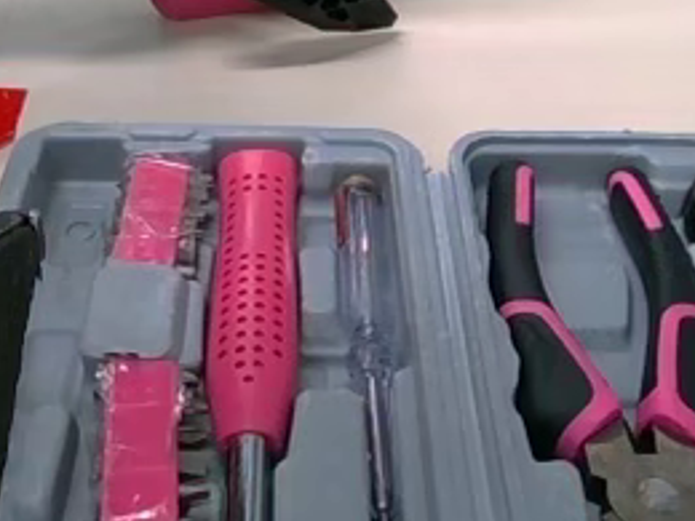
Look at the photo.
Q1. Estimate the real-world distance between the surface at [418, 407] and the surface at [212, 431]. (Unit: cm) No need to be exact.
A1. 5

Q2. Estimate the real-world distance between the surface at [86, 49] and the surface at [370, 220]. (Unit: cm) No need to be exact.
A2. 14

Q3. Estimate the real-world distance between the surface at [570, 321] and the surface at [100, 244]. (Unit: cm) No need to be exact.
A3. 13

